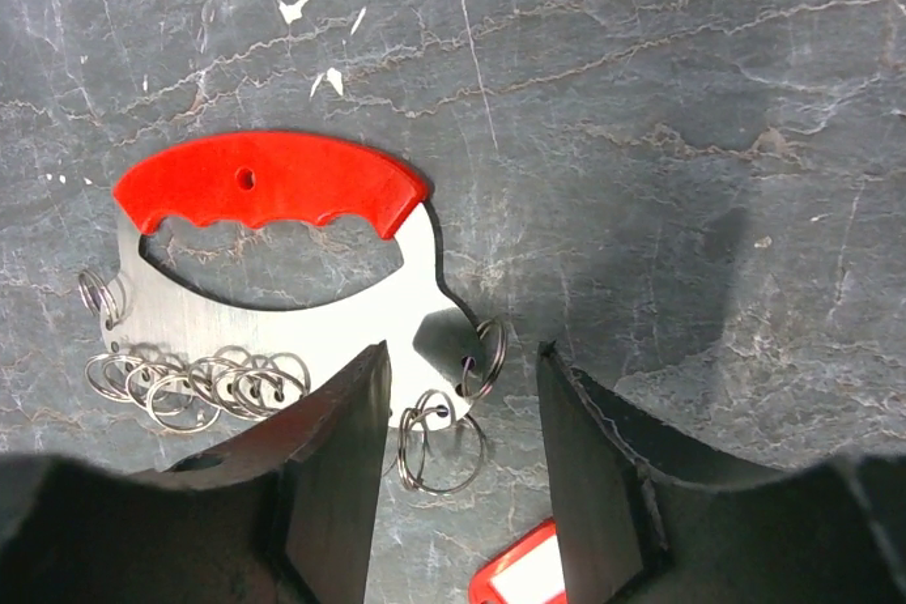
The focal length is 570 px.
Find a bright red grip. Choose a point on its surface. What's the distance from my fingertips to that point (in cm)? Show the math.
Where the fingertips would meet: at (463, 355), depth ~ 15.0 cm
Bright red grip: at (254, 178), depth ~ 17.5 cm
Ahead = object depth - fingertip depth = 17.5 - 15.0 = 2.5 cm
Right of the fingertips ~ -6.5 cm
Down from the fingertips ~ -5.2 cm
Distance = sqrt(ahead**2 + right**2 + down**2) = sqrt(2.5**2 + (-6.5)**2 + (-5.2)**2) = 8.7 cm
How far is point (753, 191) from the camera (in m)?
0.129
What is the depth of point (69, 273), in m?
0.216
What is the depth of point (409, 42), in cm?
15.3
